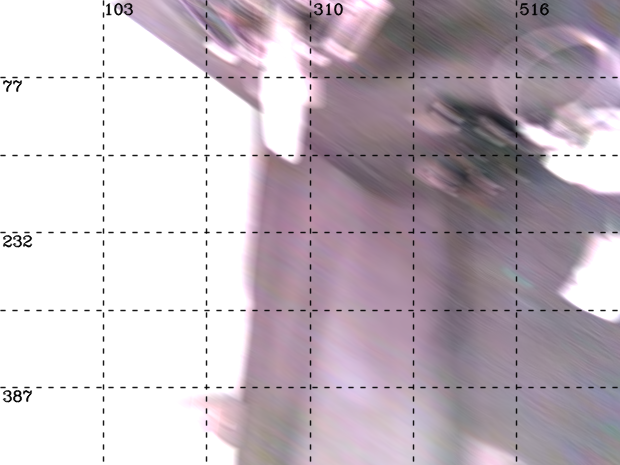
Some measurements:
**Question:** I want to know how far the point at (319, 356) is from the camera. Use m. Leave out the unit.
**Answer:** 0.832

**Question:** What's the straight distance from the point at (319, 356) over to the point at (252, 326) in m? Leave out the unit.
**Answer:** 0.163

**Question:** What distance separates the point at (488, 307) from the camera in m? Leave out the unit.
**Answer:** 0.736

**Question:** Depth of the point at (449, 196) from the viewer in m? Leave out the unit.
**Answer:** 0.830

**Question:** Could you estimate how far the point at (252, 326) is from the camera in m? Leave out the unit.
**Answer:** 0.859

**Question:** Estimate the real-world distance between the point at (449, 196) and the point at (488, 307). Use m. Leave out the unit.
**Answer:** 0.247

